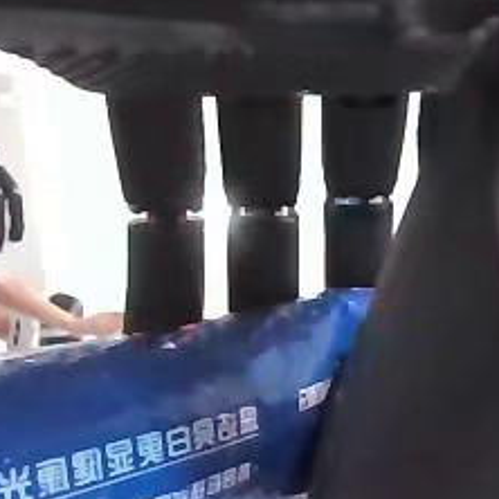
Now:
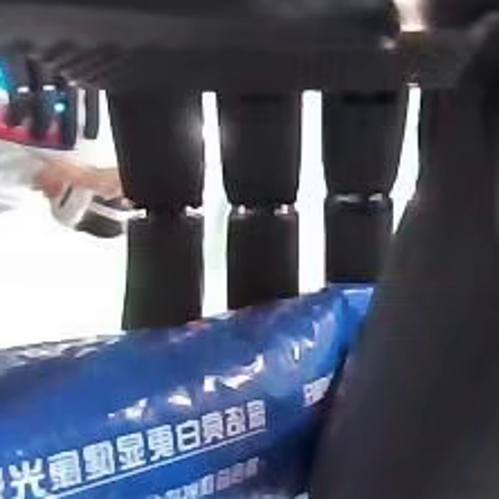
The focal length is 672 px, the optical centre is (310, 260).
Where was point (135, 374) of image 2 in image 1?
on the gripper
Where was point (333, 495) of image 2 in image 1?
on the gripper
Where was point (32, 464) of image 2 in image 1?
on the gripper
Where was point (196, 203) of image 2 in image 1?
on the gripper
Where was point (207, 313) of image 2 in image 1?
on the gripper
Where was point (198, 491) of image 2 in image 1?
on the gripper
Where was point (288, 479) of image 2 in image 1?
on the gripper
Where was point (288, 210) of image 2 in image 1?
on the gripper
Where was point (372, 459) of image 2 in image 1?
on the gripper
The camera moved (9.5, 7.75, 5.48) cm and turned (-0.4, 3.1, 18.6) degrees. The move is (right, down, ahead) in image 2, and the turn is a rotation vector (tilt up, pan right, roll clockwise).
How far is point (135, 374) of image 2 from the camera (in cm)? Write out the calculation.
Match in image 1: it moves with the camera, so can't triangulate
Depth ~ 5.5 cm
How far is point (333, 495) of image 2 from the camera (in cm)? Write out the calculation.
Match in image 1: it moves with the camera, so can't triangulate
Depth ~ 10.0 cm
